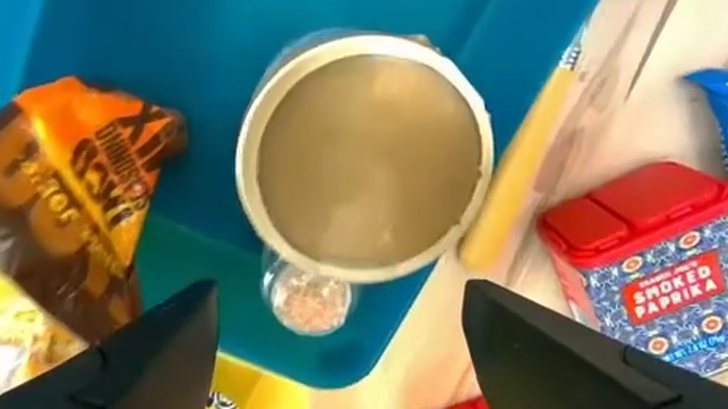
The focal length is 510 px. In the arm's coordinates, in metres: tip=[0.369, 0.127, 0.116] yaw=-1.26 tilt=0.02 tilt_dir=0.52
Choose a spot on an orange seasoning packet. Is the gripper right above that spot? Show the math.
Orange seasoning packet: pixel (37, 202)
Going straight down, the gripper lands at: (341, 265)
Error right in the picture ≈ -0.081 m
Error up in the picture ≈ 0.012 m
Picture right, in the arm's axes = (cos(yaw), sin(yaw)) = (cos(-1.26), sin(-1.26)) = (0.306, -0.952)
Picture up, in the arm's axes = (-sin(yaw), cos(yaw)) = (0.952, 0.306)
Move = error right × picture right + error up × picture up = -0.081 × (0.306, -0.952) + 0.012 × (0.952, 0.306) = (-0.013, 0.081) m
Goal = tip + move = (0.369, 0.127) + (-0.013, 0.081) = (0.356, 0.208) m
Distance to move = √((-0.013)² + 0.081²) = 0.082 m
Lined up (within 0.02 m)? 0.082 ≥ 0.02, so no
